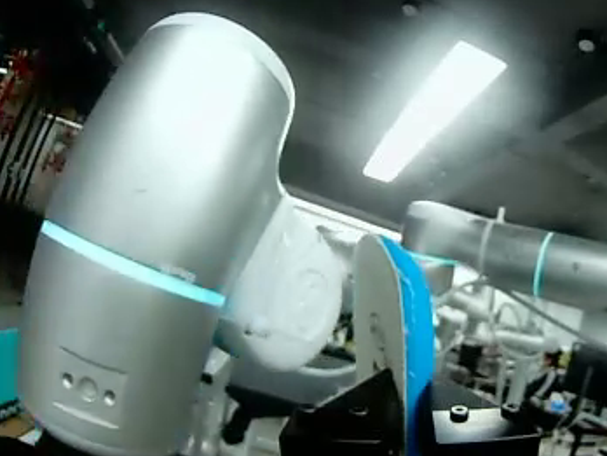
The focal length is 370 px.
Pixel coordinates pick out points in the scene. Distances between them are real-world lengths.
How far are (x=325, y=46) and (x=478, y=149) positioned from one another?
64.06 inches

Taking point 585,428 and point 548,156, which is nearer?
point 585,428

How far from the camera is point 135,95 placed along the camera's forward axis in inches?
4.85

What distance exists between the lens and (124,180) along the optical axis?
117 mm

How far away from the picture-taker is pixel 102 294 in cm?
11.3

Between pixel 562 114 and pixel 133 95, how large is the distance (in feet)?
8.483

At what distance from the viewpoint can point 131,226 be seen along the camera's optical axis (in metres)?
0.116

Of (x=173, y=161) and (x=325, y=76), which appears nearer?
(x=173, y=161)

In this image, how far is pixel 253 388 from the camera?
1262mm

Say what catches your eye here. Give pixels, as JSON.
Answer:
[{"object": "insole", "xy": [402, 339]}]

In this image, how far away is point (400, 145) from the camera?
2.532m

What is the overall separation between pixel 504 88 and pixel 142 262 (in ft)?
8.777

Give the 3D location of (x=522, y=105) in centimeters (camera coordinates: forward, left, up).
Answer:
(221.6, -152.1, 92.0)

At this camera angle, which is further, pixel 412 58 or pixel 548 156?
pixel 548 156

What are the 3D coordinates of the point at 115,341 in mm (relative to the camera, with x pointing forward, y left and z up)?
(115, 69, -37)

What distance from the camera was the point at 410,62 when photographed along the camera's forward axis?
2.345 m

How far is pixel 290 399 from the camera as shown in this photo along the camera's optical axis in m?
1.262

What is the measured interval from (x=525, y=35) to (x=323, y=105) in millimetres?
1955
